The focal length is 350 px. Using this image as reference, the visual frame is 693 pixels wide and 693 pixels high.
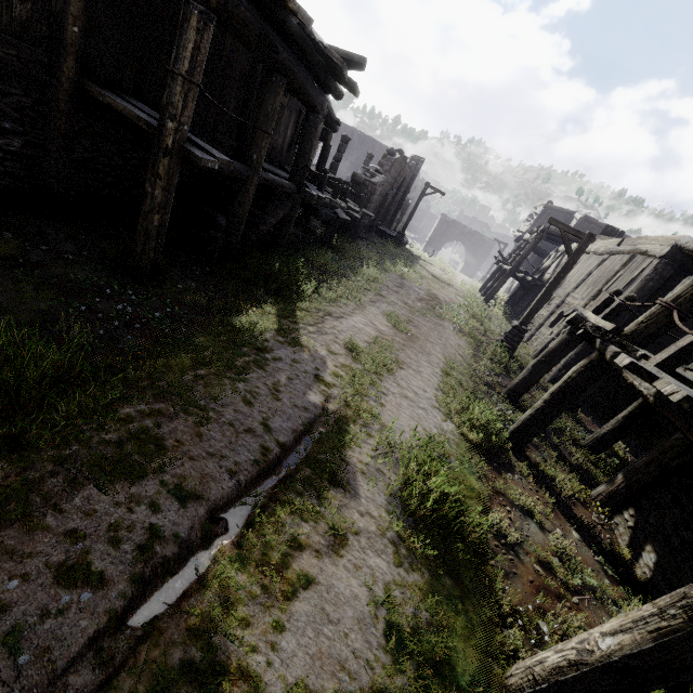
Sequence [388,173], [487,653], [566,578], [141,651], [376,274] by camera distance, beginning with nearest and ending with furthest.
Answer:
[141,651]
[487,653]
[566,578]
[376,274]
[388,173]

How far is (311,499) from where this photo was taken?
3.72 meters

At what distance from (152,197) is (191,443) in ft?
14.2

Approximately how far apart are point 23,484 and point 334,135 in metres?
49.7

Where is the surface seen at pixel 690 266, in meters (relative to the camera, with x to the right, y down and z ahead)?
(10.63, -2.46, 10.71)

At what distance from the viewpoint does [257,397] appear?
15.3 ft

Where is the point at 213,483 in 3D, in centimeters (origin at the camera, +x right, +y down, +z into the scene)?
(-129, 133, 337)

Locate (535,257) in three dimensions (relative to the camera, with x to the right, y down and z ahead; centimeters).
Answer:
(1687, -798, 3094)

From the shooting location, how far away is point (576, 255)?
37.6 feet

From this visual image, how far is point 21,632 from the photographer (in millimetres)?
2035

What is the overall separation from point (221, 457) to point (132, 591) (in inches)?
53.1

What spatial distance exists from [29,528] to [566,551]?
21.4ft

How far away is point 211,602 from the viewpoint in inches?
102

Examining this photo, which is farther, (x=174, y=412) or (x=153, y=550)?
(x=174, y=412)

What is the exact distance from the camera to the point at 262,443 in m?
4.07

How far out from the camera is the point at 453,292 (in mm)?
18625

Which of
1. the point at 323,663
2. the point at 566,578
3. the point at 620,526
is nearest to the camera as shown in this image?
the point at 323,663

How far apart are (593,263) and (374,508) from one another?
17.5 metres

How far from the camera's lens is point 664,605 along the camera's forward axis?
2.53 metres

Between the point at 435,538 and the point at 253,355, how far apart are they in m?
3.50

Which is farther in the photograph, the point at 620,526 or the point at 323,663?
the point at 620,526

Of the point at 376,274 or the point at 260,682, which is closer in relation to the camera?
the point at 260,682

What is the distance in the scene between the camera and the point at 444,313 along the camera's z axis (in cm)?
1326
